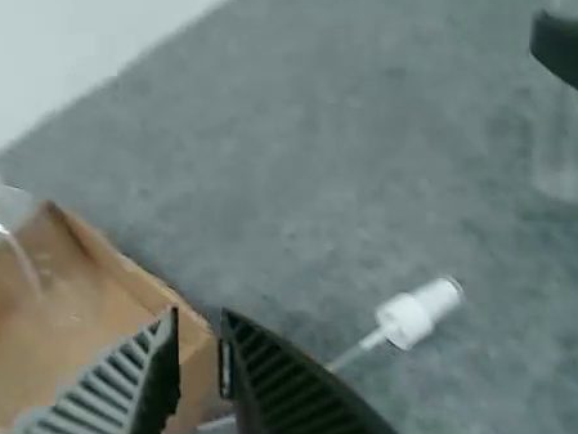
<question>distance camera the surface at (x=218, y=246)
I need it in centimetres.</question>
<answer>The depth is 40.4cm.</answer>
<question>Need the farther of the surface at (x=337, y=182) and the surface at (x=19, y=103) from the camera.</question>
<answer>The surface at (x=19, y=103), I'd say.</answer>
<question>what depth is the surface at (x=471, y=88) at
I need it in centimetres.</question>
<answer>46.3cm.</answer>
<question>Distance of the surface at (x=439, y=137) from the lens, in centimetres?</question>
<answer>Looks like 43.1cm.</answer>
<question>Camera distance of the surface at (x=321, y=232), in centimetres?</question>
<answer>Approximately 39.2cm.</answer>
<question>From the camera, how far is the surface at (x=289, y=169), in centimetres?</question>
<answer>About 43.8cm.</answer>
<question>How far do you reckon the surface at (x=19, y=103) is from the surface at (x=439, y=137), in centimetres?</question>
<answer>Approximately 37.5cm.</answer>
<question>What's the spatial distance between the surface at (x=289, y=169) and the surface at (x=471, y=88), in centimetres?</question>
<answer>I'd say 15.5cm.</answer>
